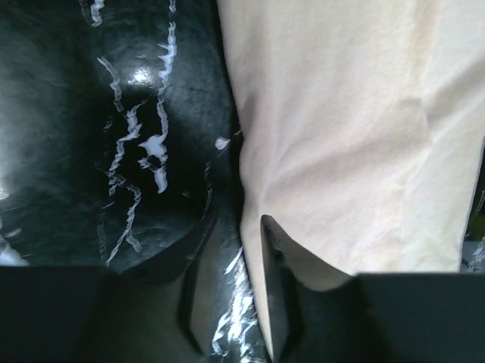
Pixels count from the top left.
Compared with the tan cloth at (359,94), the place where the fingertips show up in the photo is lower.
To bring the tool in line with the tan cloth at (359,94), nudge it right.
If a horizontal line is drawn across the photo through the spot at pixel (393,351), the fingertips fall above it.
